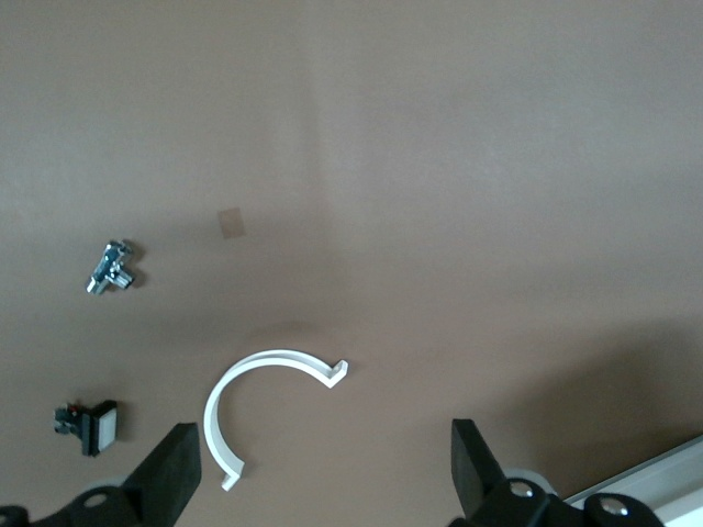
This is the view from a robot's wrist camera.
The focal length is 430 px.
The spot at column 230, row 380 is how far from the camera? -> Roughly 451 millimetres
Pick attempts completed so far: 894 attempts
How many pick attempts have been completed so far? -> 894 pick attempts have been completed so far.
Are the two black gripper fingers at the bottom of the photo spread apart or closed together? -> Spread apart
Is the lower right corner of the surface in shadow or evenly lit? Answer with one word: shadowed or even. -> Shadowed
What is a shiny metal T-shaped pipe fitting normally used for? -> Joining pipes or tubes
